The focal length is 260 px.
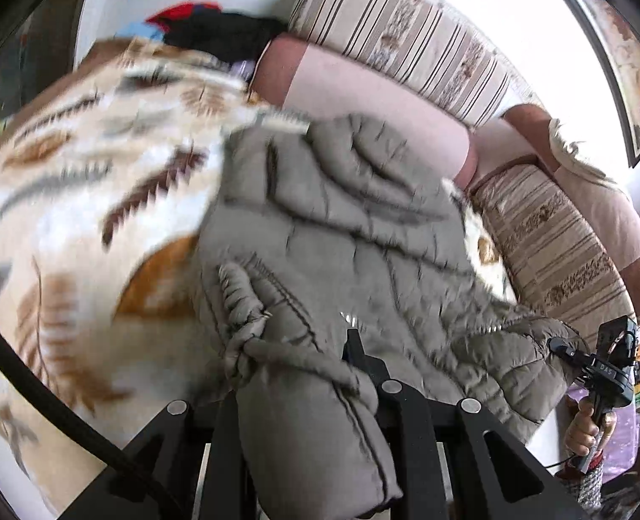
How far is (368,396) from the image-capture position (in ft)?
0.237

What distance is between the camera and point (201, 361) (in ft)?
0.685

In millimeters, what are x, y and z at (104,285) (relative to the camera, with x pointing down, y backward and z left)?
(22, -190, 213)

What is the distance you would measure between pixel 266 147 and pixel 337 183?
0.108 m

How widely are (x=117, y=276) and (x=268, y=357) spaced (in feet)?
0.731

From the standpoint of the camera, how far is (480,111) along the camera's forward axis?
0.689 metres

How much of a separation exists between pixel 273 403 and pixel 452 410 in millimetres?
61

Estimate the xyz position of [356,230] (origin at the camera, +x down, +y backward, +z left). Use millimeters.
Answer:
(-35, -305, -43)

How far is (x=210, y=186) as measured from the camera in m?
0.330

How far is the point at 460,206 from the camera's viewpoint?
0.715m

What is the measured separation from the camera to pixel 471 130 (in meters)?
0.766

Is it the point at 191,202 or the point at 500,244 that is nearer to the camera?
the point at 191,202

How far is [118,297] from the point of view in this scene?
192 mm

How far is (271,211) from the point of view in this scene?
0.282 meters

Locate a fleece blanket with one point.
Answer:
(93, 190)

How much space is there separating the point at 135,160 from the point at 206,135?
0.456 feet

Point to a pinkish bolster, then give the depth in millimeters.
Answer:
(368, 102), 611 millimeters

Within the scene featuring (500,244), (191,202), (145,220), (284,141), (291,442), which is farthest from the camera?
(500,244)

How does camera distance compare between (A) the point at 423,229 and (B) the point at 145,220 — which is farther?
(A) the point at 423,229

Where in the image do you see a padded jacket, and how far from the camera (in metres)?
(347, 241), 0.296 metres
